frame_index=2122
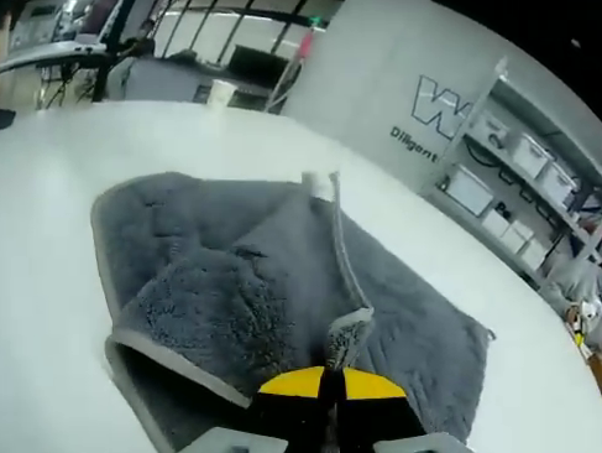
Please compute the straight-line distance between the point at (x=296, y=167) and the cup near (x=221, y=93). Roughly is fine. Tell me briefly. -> Around 352 millimeters, point to point.
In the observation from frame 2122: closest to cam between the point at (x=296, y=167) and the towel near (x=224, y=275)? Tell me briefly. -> The towel near (x=224, y=275), by the look of it.
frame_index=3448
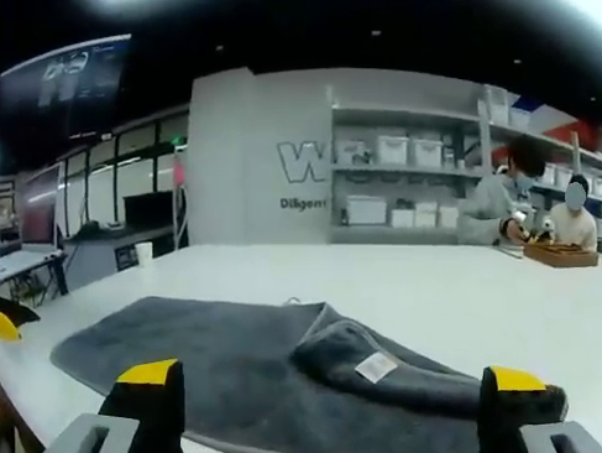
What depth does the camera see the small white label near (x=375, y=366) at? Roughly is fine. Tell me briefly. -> Approximately 256 millimeters.
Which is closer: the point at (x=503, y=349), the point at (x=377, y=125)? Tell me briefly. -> The point at (x=503, y=349) is nearer the lens.
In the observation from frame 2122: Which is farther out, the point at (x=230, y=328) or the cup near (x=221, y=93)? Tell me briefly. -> Farther: the cup near (x=221, y=93)
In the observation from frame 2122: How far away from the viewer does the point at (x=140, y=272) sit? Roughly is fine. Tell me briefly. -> It's roughly 154 millimeters from the lens.
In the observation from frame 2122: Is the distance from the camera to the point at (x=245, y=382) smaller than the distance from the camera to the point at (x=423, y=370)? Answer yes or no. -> yes
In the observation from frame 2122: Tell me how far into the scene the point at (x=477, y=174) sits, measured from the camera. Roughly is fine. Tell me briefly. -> I'd say 2034 millimeters.
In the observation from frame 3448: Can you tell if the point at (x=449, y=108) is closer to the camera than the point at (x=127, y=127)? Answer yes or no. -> yes
